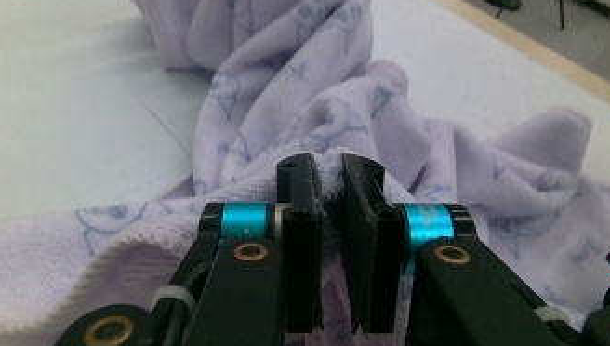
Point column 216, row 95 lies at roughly 7.3in from the camera.
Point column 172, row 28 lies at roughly 8.4in from the camera.
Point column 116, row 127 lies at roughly 7.7in from the camera.
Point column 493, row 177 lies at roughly 7.4in from the camera.
